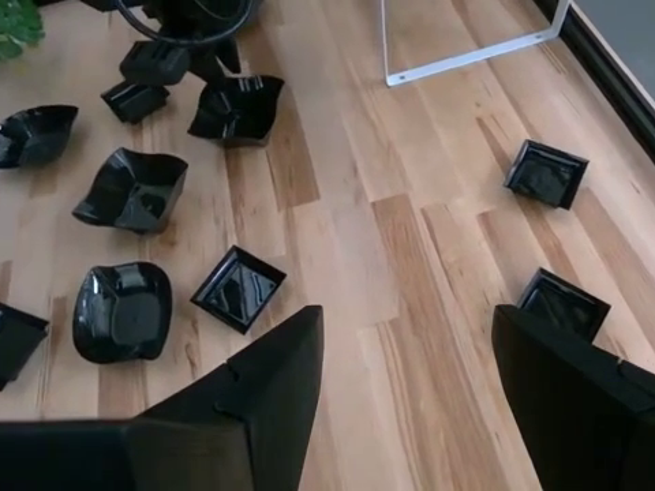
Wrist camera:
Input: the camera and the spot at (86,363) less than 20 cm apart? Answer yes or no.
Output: No
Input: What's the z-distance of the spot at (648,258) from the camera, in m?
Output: The camera is 0.355 m from the spot at (648,258).
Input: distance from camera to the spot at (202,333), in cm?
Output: That's 39.5 cm.
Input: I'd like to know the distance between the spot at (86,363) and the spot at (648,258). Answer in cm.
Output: Roughly 49.5 cm in a straight line.
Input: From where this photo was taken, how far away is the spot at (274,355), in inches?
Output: Around 3.1 in.
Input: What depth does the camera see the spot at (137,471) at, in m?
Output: Estimated at 0.037 m.
